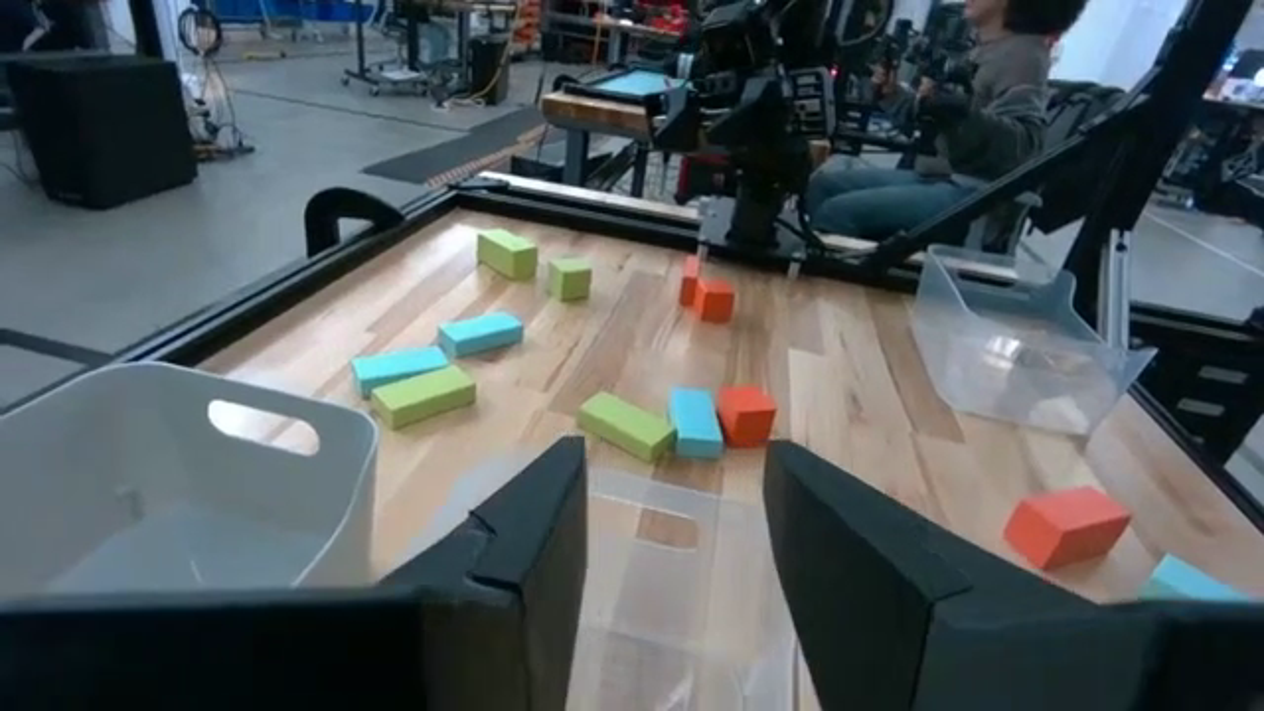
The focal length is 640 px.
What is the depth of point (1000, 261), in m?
0.686
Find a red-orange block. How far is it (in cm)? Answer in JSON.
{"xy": [1063, 530], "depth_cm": 35.8}
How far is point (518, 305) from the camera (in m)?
0.584
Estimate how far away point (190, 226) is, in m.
2.711
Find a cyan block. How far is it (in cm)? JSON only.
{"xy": [692, 413], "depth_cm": 43.9}
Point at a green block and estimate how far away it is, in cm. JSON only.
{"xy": [617, 421], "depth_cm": 41.8}
